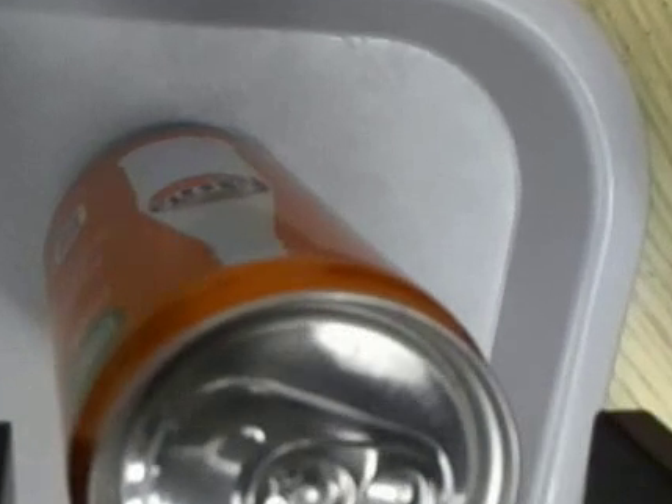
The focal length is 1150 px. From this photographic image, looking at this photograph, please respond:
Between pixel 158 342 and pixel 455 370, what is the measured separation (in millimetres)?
40

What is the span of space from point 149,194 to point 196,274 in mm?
42

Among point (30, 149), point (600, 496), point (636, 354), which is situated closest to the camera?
point (600, 496)

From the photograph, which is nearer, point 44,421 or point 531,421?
point 44,421

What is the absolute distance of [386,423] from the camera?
0.157m

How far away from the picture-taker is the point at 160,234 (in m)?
0.177

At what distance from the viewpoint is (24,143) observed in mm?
226

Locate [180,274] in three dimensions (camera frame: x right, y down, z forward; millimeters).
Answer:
(-21, 3, 159)

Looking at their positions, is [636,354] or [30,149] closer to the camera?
[30,149]

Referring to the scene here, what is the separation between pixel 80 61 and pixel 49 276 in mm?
43

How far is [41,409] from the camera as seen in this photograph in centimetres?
24.1

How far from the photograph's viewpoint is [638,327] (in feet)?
0.911

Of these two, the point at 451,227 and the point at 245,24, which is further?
the point at 451,227

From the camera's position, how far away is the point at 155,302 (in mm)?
155

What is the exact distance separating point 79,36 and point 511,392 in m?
0.122

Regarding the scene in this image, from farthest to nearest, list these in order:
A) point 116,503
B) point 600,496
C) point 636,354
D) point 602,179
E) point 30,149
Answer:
point 636,354 > point 602,179 > point 30,149 > point 600,496 > point 116,503

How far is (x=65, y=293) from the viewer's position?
7.56 inches

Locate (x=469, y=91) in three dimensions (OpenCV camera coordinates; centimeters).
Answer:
(2.5, -3.2, 24.8)

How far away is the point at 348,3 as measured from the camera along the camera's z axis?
234 millimetres

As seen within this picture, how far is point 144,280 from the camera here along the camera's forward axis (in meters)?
0.164

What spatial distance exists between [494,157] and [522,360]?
0.045 metres

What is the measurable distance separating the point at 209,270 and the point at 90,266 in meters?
0.034

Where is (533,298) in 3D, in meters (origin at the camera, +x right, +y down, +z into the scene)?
(0.041, 0.010, 0.260)
